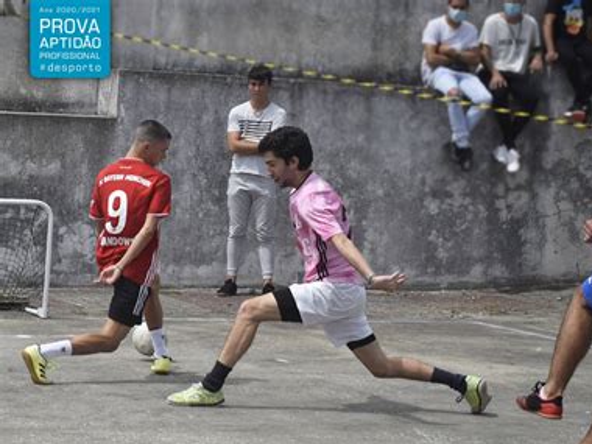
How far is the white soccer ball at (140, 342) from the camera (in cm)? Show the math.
Opposite edges: (142, 322), (148, 357)
Real span ≈ 22.7 cm
Span in the image = √((148 - 142)² + (357 - 322)²) = 36 px
Focal length ≈ 1800 px
Distance = focal length · real span / span in the image = 1800 · 22.7 / 36 = 1135.0 cm
